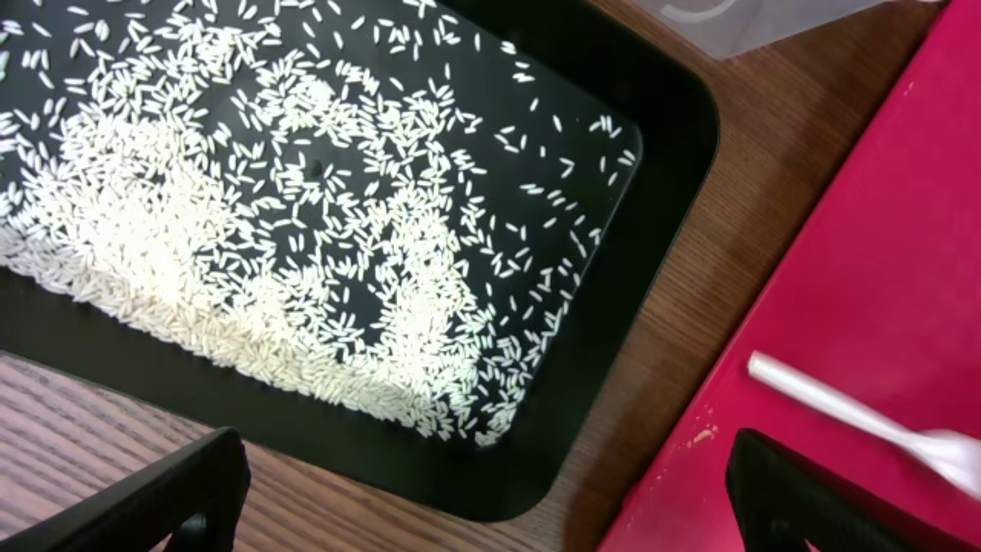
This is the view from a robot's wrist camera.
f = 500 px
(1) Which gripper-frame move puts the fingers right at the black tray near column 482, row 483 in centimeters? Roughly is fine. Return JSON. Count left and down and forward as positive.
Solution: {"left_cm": 0, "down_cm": 10, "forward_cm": 8}
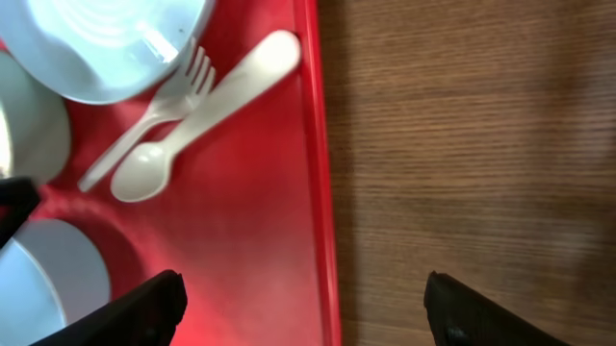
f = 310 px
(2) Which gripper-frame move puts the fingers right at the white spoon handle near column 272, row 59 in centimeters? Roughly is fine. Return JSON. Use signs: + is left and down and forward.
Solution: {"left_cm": 2, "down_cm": -6, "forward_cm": 10}
